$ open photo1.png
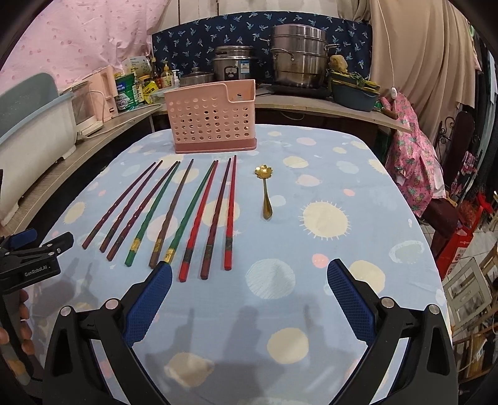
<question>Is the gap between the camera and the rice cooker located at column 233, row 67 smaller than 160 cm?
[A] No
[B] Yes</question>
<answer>B</answer>
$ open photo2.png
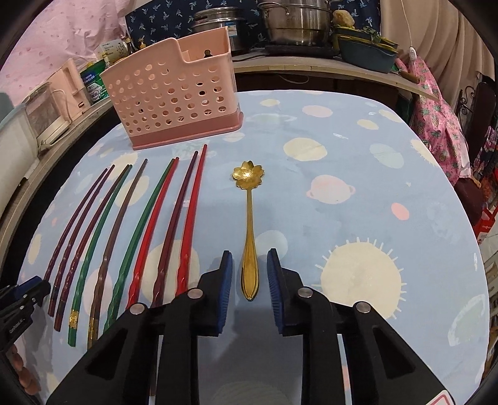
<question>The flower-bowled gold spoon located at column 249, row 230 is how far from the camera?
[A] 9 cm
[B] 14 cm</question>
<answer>B</answer>
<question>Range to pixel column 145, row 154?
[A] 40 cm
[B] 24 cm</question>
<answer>B</answer>
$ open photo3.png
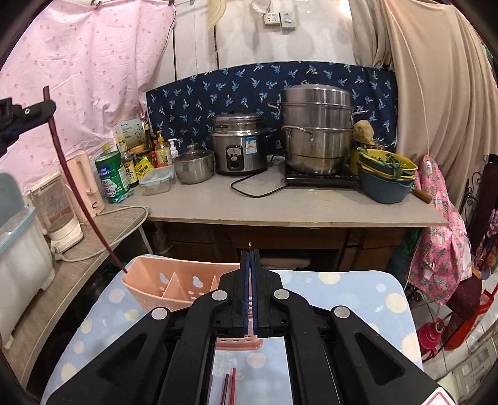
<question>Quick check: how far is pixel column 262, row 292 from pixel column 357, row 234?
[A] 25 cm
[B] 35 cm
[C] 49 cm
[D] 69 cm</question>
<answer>D</answer>
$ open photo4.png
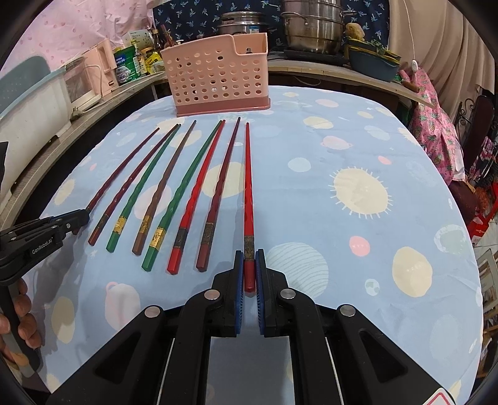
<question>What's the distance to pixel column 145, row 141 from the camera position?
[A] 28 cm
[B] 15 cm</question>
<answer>A</answer>
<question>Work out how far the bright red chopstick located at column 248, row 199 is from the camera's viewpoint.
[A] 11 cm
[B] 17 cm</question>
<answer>B</answer>
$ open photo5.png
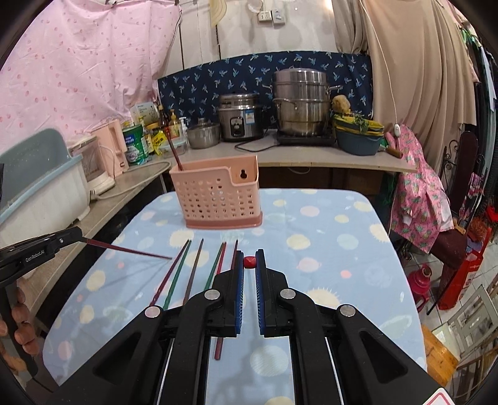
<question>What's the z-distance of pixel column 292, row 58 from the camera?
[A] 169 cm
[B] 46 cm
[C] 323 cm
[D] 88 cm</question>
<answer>D</answer>
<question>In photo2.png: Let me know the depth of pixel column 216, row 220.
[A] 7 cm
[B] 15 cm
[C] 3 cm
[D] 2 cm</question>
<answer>B</answer>
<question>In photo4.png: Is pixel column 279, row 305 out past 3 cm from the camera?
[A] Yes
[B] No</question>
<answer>A</answer>
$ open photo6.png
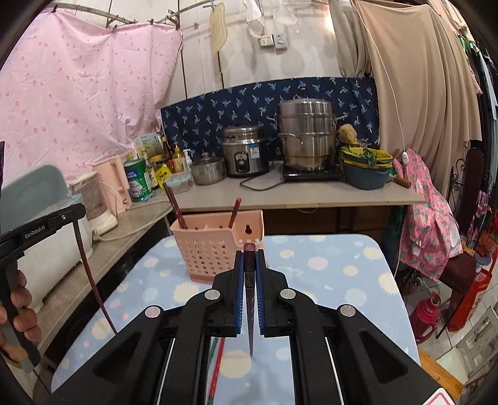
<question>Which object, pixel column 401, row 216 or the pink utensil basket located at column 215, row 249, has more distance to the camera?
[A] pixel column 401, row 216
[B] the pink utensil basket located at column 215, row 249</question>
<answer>A</answer>
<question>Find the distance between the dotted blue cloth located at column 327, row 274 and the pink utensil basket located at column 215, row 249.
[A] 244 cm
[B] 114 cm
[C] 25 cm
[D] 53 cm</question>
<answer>C</answer>
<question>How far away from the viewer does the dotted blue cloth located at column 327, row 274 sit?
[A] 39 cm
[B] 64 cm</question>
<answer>A</answer>
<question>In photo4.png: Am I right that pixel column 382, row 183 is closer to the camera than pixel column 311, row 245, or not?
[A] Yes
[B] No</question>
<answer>B</answer>
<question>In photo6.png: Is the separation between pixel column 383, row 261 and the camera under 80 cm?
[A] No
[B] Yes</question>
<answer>B</answer>
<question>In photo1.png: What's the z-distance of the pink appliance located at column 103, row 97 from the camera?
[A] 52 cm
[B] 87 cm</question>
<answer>A</answer>
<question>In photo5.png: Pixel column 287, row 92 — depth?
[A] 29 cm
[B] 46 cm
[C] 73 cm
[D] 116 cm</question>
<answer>C</answer>
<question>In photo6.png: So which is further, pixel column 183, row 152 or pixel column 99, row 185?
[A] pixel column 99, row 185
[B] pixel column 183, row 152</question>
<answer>B</answer>
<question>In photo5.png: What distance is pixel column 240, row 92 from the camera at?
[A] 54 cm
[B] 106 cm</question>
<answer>B</answer>
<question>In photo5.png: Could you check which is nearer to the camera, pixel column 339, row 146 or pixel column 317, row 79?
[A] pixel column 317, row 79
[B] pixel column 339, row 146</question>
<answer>A</answer>
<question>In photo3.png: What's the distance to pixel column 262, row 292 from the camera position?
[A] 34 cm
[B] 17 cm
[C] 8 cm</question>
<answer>C</answer>
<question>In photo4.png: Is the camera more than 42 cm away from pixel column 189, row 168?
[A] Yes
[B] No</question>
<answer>B</answer>
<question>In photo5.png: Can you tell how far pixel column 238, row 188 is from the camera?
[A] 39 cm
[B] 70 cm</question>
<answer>A</answer>
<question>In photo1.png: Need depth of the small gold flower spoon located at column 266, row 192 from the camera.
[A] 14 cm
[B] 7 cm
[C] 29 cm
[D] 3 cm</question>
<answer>C</answer>
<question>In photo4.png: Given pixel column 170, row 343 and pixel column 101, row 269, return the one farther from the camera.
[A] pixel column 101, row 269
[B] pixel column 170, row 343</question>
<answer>A</answer>
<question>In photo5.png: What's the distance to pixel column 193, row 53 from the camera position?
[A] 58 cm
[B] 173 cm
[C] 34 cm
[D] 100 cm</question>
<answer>D</answer>
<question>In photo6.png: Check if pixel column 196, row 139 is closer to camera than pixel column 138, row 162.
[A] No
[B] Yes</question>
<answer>A</answer>
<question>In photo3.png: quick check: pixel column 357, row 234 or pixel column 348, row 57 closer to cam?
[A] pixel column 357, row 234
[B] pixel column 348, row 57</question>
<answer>A</answer>
